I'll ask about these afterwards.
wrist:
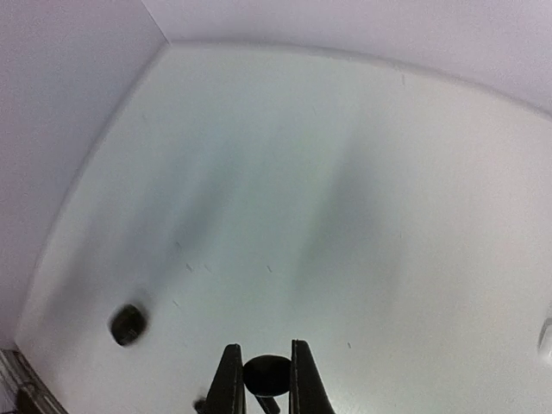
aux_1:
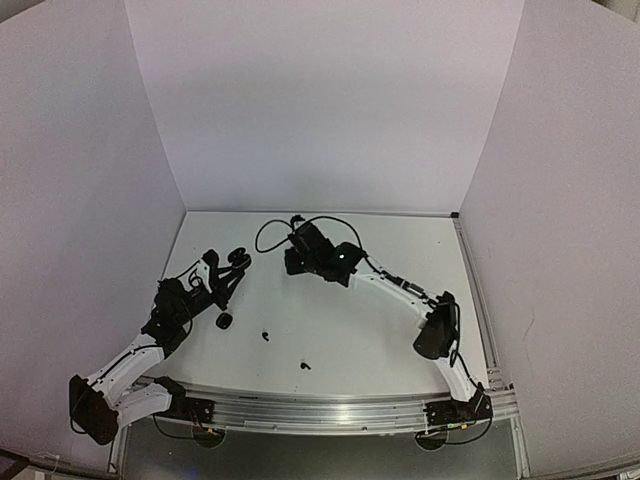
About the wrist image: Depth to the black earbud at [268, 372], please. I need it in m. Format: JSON {"estimate_m": 0.095}
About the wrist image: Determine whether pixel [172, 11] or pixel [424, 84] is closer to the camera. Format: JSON {"estimate": "pixel [424, 84]"}
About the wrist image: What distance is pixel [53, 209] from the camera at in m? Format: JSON {"estimate_m": 0.447}
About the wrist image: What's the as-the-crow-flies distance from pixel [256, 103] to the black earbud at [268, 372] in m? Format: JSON {"estimate_m": 0.460}
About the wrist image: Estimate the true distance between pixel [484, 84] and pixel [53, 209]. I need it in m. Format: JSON {"estimate_m": 0.752}
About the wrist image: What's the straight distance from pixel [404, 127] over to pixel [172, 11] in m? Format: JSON {"estimate_m": 0.472}
